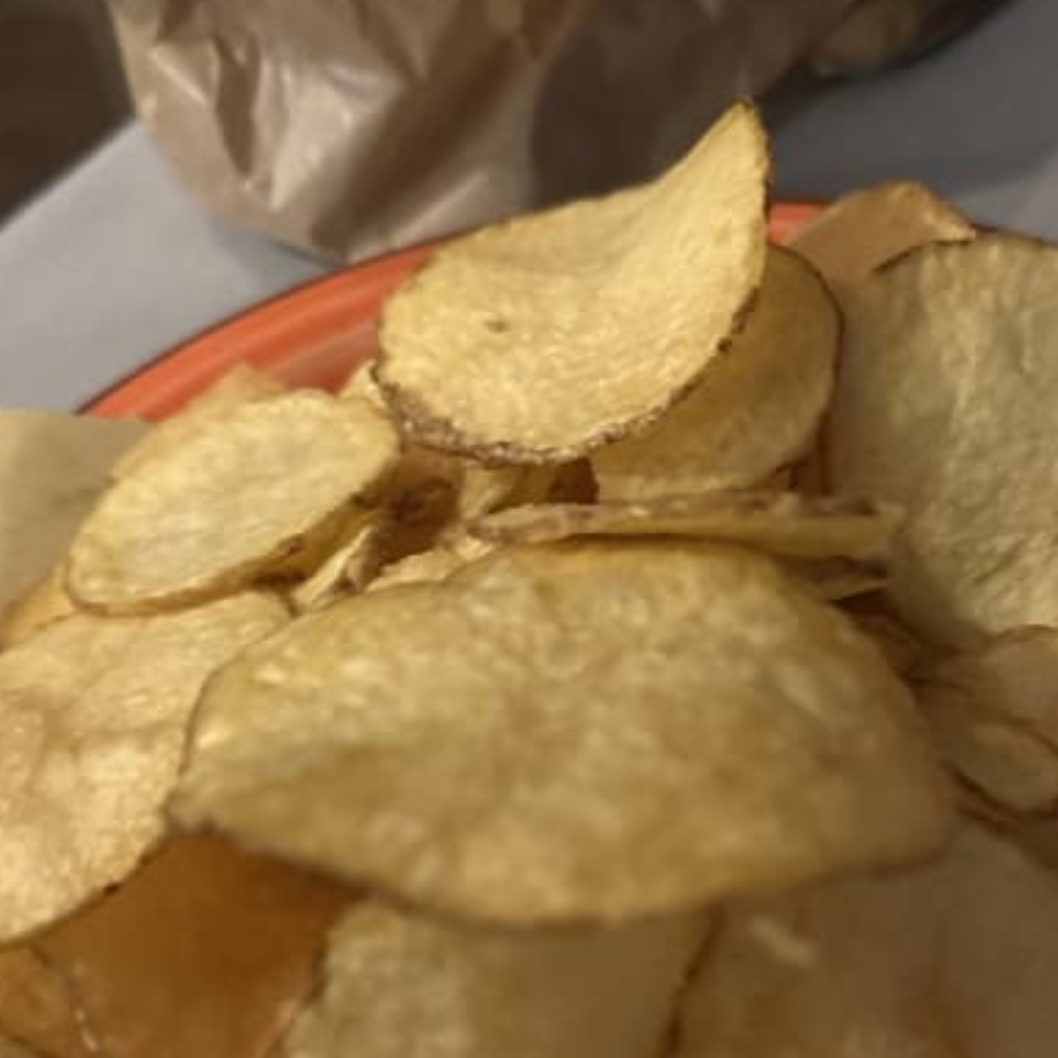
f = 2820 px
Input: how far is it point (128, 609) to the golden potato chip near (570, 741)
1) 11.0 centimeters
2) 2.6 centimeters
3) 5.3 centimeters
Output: 1) 11.0 centimeters
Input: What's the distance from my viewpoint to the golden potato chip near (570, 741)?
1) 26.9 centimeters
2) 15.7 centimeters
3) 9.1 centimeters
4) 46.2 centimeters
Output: 1) 26.9 centimeters
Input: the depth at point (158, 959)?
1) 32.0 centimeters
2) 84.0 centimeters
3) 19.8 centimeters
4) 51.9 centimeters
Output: 1) 32.0 centimeters
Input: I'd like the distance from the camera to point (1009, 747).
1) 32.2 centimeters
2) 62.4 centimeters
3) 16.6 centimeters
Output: 1) 32.2 centimeters
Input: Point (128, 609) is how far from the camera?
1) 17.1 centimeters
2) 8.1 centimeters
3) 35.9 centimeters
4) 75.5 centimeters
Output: 3) 35.9 centimeters
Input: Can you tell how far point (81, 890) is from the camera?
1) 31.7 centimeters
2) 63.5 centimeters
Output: 1) 31.7 centimeters
